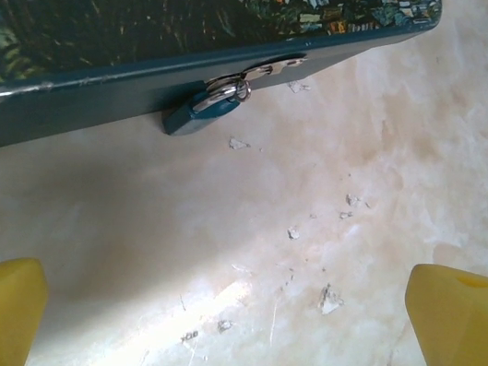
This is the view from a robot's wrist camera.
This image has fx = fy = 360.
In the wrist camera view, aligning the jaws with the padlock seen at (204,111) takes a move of 0.8 cm left and 2.6 cm up.
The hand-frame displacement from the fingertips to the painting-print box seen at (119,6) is 2.2 cm left, 6.5 cm up and 1.0 cm forward.
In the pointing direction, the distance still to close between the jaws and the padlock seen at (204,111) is 5.5 cm.
